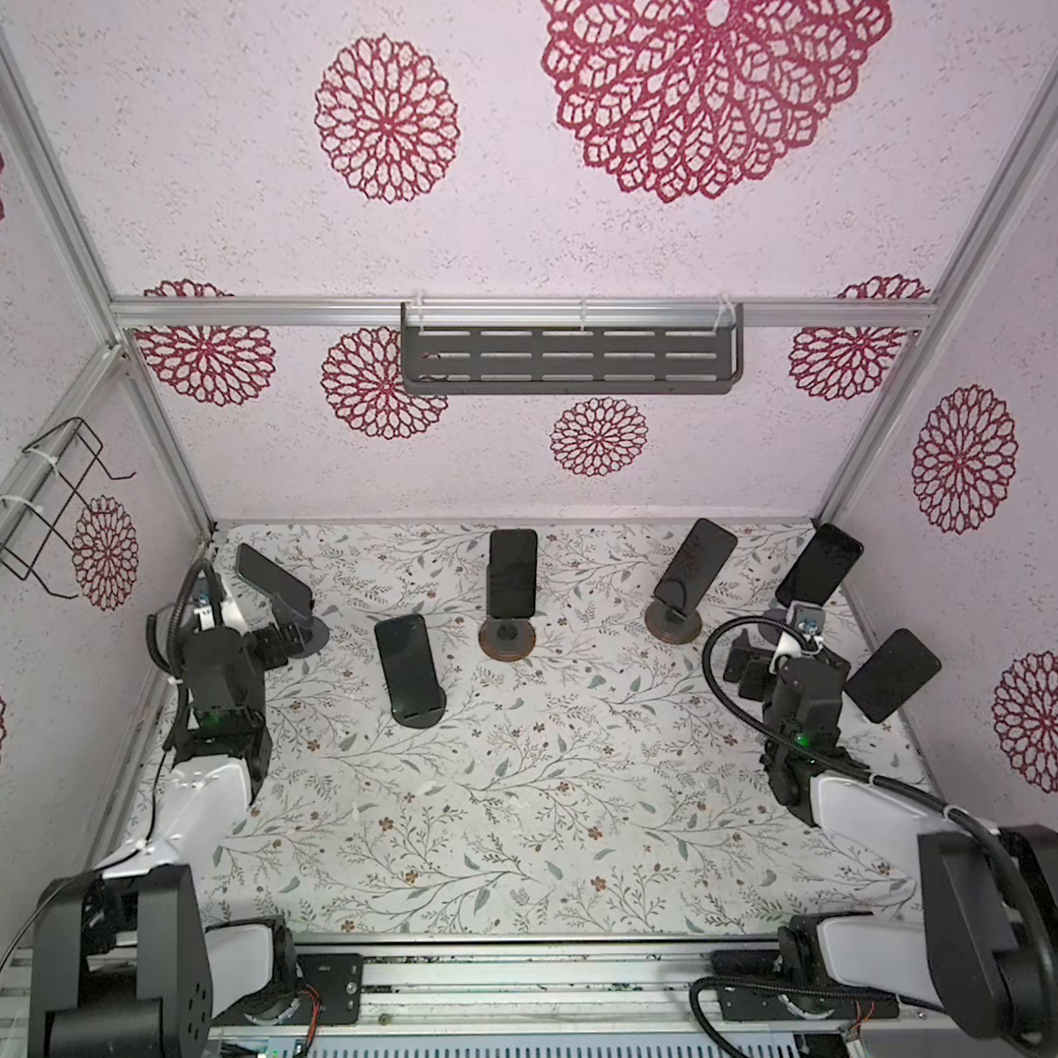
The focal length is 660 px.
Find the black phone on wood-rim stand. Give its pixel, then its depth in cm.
(689, 576), 102.3 cm
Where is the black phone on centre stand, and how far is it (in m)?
(510, 584), 0.998 m
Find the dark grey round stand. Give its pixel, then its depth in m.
(421, 708), 0.933 m
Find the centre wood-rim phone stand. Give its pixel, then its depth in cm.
(503, 640), 106.3 cm
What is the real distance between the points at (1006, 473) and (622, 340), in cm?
53.6
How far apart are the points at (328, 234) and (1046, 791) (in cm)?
115.4
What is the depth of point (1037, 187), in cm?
80.6
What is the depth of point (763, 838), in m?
0.87
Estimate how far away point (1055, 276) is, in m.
0.79
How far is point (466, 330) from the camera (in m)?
0.95
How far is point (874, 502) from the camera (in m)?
1.15
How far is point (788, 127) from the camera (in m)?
0.79
